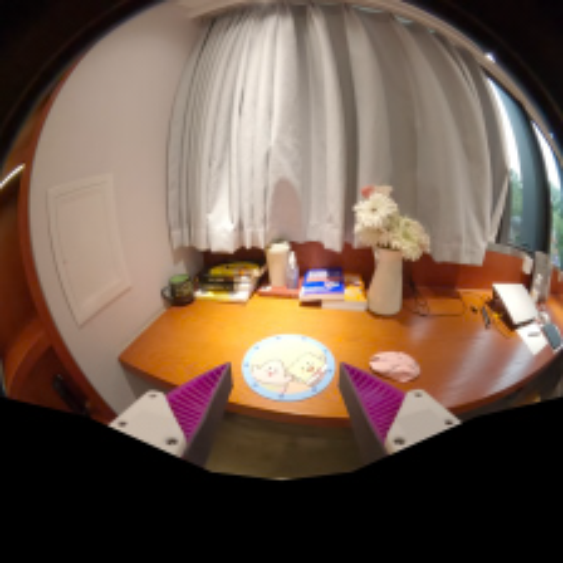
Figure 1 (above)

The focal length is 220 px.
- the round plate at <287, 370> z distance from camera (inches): 19
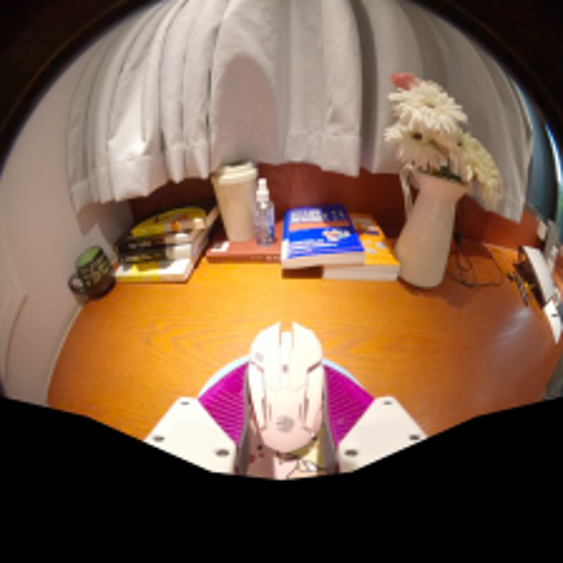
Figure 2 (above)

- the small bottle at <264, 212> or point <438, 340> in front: point <438, 340>
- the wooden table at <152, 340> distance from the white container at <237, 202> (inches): 12
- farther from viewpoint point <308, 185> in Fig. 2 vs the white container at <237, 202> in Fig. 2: point <308, 185> in Fig. 2
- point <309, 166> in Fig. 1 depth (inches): 27
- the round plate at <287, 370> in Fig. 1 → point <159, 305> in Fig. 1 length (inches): 21
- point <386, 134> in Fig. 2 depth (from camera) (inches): 10
